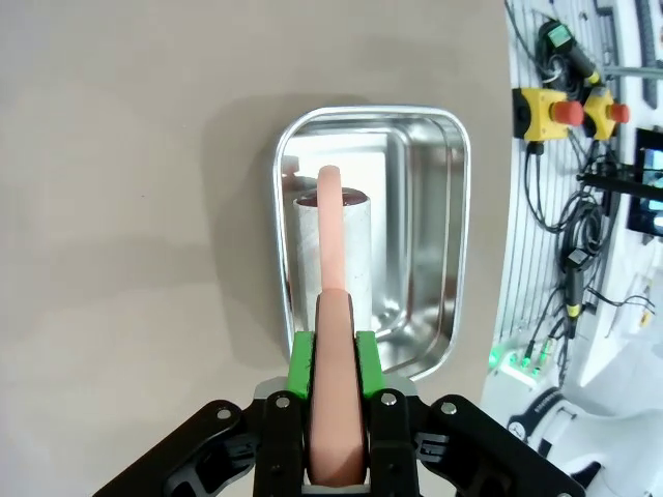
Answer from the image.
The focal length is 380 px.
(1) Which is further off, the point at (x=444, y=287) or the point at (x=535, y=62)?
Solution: the point at (x=535, y=62)
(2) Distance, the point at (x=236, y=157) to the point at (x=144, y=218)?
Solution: 6.6cm
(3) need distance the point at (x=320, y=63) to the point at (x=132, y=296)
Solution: 18.9cm
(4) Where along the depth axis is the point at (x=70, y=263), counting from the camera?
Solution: 18.8cm
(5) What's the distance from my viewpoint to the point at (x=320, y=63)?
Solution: 22.1cm
